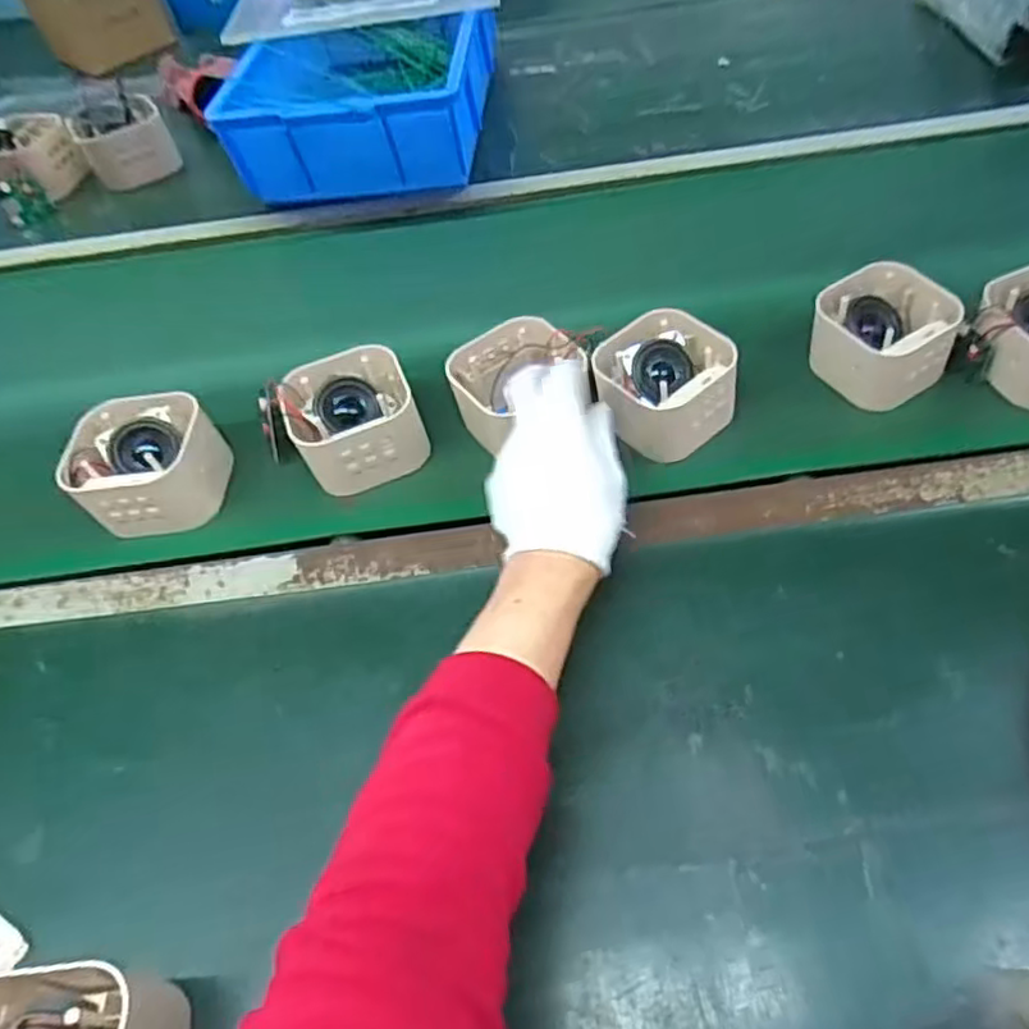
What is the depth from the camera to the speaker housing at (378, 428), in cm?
58.2
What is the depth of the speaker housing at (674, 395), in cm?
57.9
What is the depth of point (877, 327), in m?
0.570
